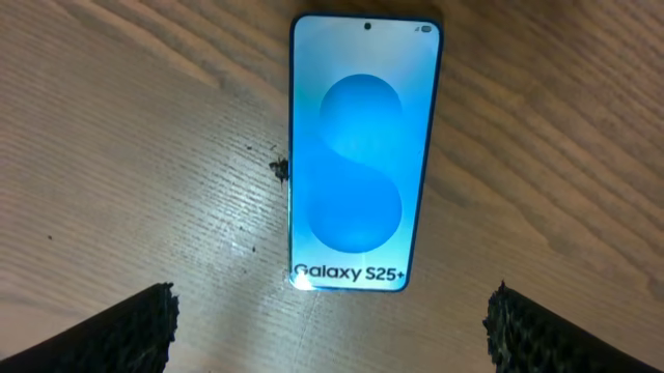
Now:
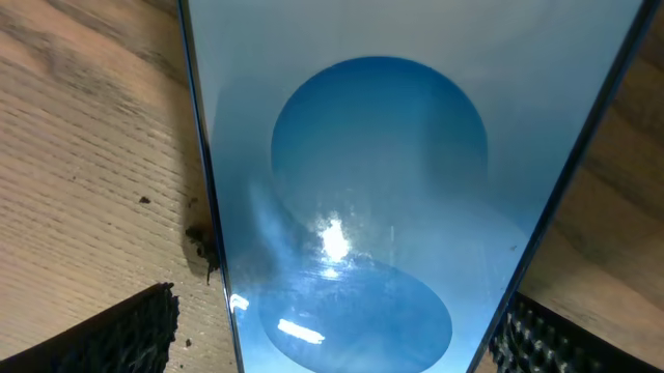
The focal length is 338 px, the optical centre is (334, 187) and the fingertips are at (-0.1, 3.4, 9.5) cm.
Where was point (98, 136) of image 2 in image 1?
[233, 116]
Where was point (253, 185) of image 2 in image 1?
[310, 131]
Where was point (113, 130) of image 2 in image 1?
[242, 113]
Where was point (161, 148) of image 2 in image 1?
[263, 121]
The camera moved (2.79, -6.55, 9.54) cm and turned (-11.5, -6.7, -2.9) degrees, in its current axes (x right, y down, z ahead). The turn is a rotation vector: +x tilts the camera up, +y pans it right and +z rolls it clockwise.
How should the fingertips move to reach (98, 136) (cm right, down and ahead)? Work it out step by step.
Match in image 1: (233, 116)
Lens distortion: small
Without the rotation = (233, 116) rotated by (11.5, 6.7, 2.9) degrees = (275, 40)
Shift in x = 275 - 98 = 177 px
Pixels from centre = 275 - 334 = -59 px
Depth = (focal length * move right - pixels from centre * move ahead) / shift = (338 * 2.79 - (-59) * 9.54) / 177 = (943.02 - (-562.86)) / 177 = 1505.88 / 177 = 8.5 cm
Right of the camera = (x - centre x) * depth / focal length = (98 - 334) * 8.5 / 338 = -5.9 cm
Down from the camera = (y - centre y) * depth / focal length = (136 - 187) * 8.5 / 338 = -1.3 cm
Offset = (right, down, depth) - fingertips = (-5.9, -1.3, 8.5) - (-0.1, 3.4, 9.5) = (-5.8, -4.7, -1.0) cm
Is that point where the fingertips would close? no
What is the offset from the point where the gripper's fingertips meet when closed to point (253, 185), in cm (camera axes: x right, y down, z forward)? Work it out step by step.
Match in image 1: (310, 131)
Lens distortion: small
Without the rotation = (310, 131) rotated by (11.5, 6.7, 2.9) degrees = (354, 58)
Shift in y = 58 - 185 = -127 px
Pixels from centre = 58 - 187 = -129 px
Depth = (focal length * move down - pixels from centre * move ahead) / shift = (338 * (-6.55) - (-129) * 9.54) / (-127) = (-2213.9 - (-1230.66)) / (-127) = -983.24 / (-127) = 7.7 cm
Right of the camera = (x - centre x) * depth / focal length = (253 - 334) * 7.7 / 338 = -1.8 cm
Down from the camera = (y - centre y) * depth / focal length = (185 - 187) * 7.7 / 338 = 0.0 cm
Offset = (right, down, depth) - fingertips = (-1.8, 0.0, 7.7) - (-0.1, 3.4, 9.5) = (-1.7, -3.4, -1.8) cm
Is that point where the fingertips would close? no
